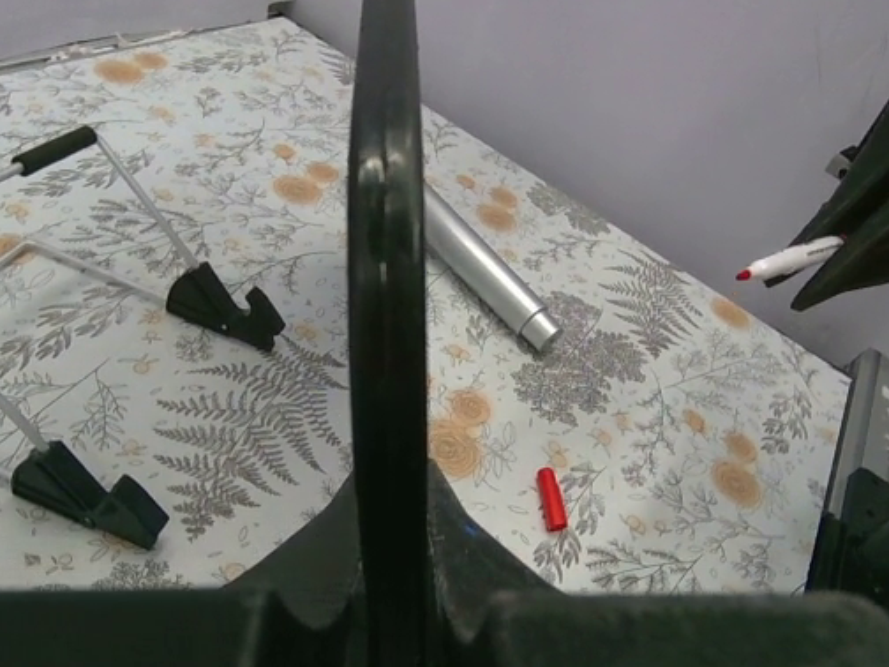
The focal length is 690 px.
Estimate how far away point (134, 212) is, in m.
0.487
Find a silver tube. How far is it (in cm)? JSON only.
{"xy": [452, 239], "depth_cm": 53.5}
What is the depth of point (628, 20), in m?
0.635
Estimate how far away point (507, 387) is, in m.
0.485
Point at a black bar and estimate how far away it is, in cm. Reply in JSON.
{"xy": [41, 157], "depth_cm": 34.1}
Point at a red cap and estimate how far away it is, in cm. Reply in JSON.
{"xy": [547, 480], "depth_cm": 42.7}
